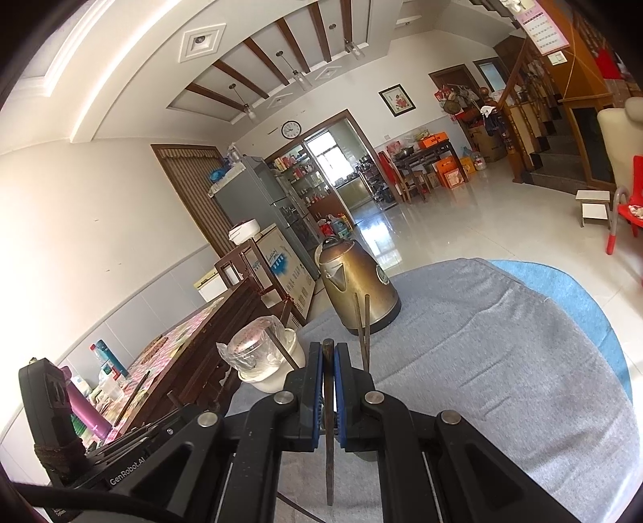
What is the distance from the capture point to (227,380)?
690 mm

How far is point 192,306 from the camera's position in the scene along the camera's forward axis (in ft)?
6.169

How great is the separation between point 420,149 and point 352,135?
4.537 ft

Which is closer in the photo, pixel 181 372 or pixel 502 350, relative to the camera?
pixel 502 350

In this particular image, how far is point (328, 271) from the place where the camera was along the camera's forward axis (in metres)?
0.538

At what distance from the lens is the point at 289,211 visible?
124.38 inches

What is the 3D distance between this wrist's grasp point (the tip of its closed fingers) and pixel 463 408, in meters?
0.284

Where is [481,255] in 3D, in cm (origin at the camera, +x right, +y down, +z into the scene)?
(115.8, -21.2, 157.1)

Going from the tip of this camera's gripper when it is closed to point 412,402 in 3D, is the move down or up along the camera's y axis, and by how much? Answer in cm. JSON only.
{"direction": "down", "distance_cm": 15.3}

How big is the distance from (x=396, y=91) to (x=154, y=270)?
465.4 cm

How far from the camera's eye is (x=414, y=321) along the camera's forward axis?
0.517 metres

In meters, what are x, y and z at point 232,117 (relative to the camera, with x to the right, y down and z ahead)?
(-1.478, -2.658, 3.084)

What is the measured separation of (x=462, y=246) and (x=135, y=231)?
273.6cm

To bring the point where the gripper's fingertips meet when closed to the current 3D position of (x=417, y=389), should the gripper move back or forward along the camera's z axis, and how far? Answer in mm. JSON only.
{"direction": "forward", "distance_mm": 233}

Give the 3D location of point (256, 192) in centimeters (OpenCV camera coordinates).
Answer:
(-82.0, -110.0, 273.9)

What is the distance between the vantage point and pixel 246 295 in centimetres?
96.2

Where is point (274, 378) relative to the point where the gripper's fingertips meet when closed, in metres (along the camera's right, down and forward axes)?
(-0.116, 0.175, 0.390)

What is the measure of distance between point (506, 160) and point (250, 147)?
4.682 meters

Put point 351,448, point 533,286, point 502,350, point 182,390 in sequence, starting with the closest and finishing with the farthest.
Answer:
point 351,448 → point 502,350 → point 533,286 → point 182,390

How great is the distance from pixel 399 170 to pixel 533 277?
405.6cm

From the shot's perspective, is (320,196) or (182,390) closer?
(182,390)

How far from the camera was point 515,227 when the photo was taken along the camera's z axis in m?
1.547

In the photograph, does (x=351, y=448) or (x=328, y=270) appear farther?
(x=328, y=270)

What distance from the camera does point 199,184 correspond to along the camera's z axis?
263.9 cm

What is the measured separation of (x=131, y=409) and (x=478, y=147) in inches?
210.73

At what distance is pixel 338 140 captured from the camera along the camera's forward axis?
4.114 meters

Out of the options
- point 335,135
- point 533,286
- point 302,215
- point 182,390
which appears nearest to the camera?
point 533,286
